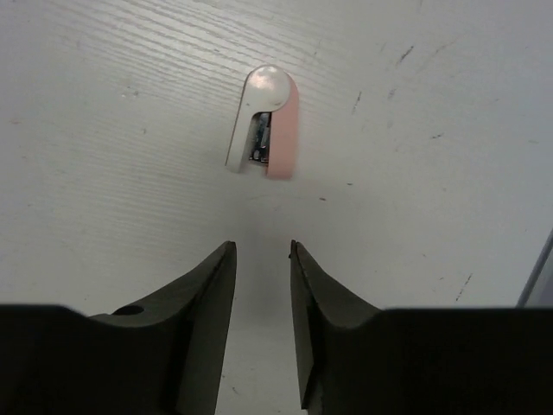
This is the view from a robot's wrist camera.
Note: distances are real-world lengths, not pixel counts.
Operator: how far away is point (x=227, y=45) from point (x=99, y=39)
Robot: 7.6 centimetres
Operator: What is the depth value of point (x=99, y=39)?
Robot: 19.9 centimetres
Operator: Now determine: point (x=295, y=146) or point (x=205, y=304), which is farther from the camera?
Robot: Point (x=295, y=146)
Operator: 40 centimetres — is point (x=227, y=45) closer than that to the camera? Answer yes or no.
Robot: Yes
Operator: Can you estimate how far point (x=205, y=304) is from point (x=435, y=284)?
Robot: 23.7 centimetres
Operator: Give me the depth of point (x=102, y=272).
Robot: 23.7 centimetres
